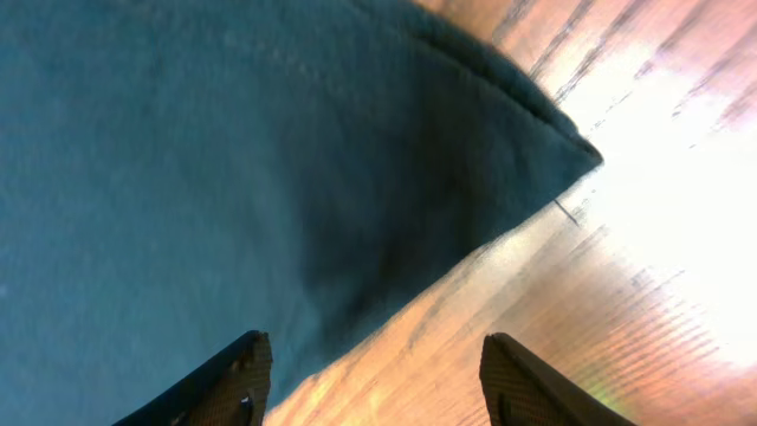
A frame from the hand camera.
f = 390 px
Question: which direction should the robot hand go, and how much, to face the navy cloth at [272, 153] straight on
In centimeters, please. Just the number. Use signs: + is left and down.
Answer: (2.6, -4.4)

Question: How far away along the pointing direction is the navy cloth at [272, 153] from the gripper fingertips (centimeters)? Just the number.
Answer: 2.4

